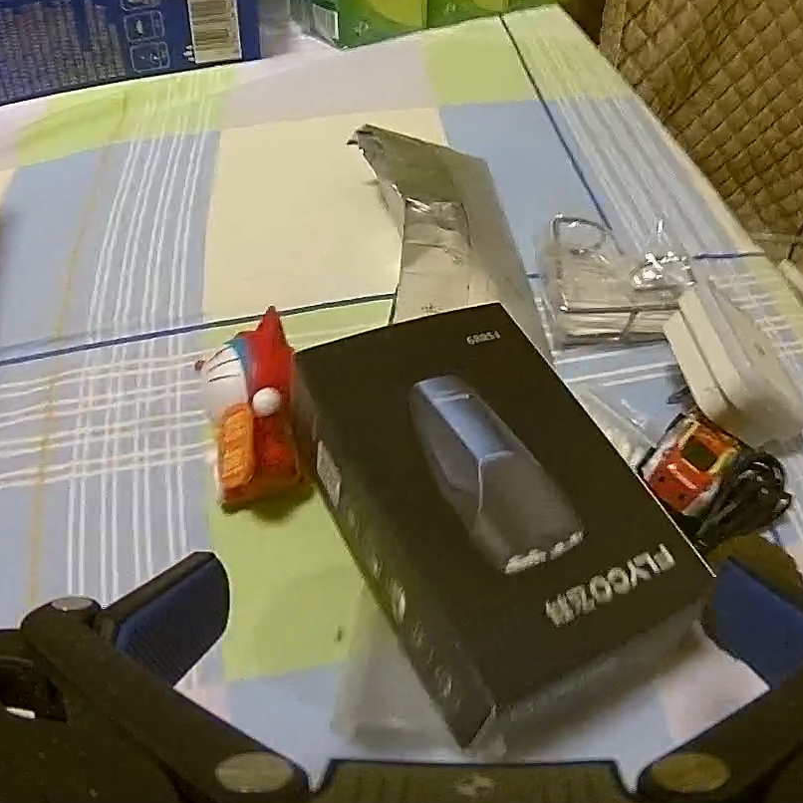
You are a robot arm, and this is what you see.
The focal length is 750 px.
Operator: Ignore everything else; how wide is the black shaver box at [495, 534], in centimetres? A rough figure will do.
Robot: approx. 8 centimetres
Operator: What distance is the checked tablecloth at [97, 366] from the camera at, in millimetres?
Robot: approx. 324 millimetres
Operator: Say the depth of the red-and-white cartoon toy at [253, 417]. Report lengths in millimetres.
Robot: approx. 264 millimetres
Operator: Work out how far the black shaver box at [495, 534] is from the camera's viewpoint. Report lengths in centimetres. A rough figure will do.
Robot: approx. 20 centimetres
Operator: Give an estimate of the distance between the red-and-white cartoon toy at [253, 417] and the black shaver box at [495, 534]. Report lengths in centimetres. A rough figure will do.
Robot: approx. 11 centimetres
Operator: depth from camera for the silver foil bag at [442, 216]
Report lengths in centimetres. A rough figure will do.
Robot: approx. 32 centimetres
